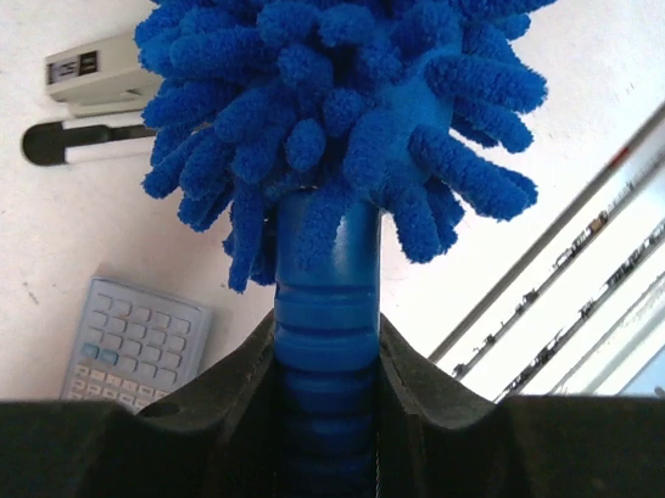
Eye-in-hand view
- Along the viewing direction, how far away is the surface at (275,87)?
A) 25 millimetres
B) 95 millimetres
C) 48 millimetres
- B) 95 millimetres
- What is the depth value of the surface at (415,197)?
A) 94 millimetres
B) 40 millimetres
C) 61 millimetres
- A) 94 millimetres
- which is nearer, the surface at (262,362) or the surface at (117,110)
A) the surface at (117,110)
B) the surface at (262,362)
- B) the surface at (262,362)
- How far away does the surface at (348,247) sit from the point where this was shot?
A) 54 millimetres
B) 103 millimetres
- B) 103 millimetres
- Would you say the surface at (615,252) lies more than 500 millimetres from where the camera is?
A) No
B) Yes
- A) No
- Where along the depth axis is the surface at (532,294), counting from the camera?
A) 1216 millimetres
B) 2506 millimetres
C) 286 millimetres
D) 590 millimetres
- C) 286 millimetres
